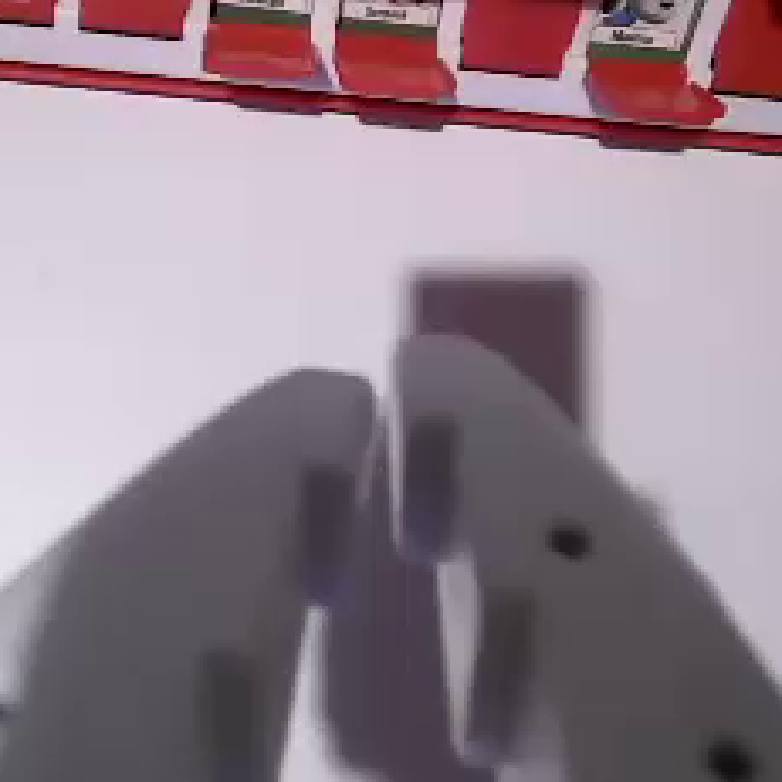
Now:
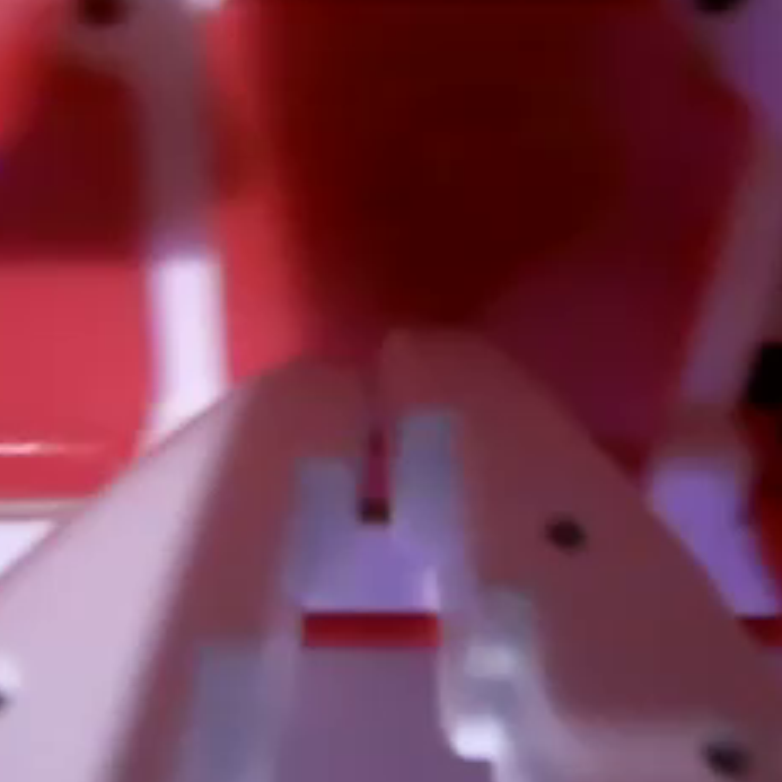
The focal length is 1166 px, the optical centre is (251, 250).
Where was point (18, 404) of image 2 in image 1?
[153, 2]
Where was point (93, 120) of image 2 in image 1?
out of view
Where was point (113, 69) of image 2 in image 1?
out of view
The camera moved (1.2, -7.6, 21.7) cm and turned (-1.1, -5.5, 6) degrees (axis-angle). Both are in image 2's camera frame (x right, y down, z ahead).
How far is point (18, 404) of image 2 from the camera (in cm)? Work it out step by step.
In image 1: (153, 2)
Lens distortion: small
With the camera's turn undone = (153, 2) rotated by (1.1, 5.5, -6) degrees = (238, -15)
Parallax in y = -15 - 404 = -419 px
Pixels from centre = -15 - 250 = -265 px
Depth = (focal length * move down - pixels from centre * move ahead) / parallax = (1166 * (-7.6) - (-265) * 21.7) / (-419) = (-8861.6 - (-5750.5)) / (-419) = -3111.1 / (-419) = 7.4 cm
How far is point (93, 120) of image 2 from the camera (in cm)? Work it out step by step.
In image 1: out of view, so can't triangulate
Estimated depth ≈ 6.4 cm
